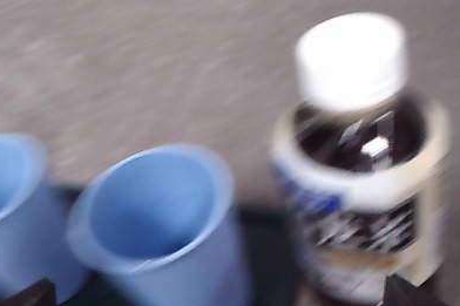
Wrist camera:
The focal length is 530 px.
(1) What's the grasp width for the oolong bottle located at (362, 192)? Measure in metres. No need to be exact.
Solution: Approx. 0.06 m
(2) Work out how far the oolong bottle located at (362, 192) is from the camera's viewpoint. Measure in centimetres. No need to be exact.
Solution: Approx. 18 cm
